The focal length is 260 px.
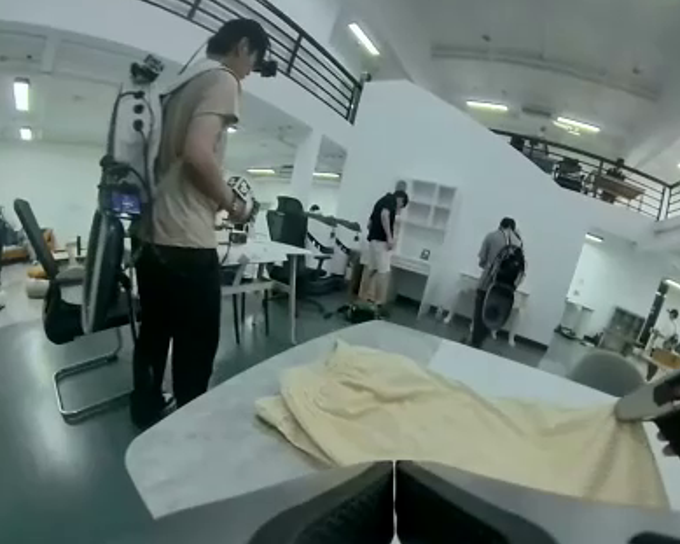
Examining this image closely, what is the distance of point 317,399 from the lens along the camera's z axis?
11.89 inches

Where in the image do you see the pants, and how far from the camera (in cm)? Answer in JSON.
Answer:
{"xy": [439, 424], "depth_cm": 28.4}

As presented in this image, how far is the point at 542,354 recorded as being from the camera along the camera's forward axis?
9.216ft

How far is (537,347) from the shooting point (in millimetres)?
3058

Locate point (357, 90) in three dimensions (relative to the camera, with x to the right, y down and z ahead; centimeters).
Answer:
(21.2, -336.8, 459.6)

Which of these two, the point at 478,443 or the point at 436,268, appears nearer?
the point at 478,443

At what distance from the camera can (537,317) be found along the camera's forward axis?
3025 millimetres

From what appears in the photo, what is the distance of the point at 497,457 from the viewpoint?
224 mm

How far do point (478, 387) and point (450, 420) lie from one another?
16.0 cm

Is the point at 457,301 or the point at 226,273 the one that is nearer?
the point at 226,273

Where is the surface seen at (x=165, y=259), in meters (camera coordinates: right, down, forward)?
(-0.601, -0.061, 0.868)

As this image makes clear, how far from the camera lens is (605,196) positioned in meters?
3.624

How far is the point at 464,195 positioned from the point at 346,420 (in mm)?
3958

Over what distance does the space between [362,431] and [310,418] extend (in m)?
0.062

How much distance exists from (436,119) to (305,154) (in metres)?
2.055

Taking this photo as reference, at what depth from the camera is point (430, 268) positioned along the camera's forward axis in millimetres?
3507

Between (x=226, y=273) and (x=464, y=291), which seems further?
(x=464, y=291)

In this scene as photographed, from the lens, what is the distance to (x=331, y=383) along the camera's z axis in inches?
13.20
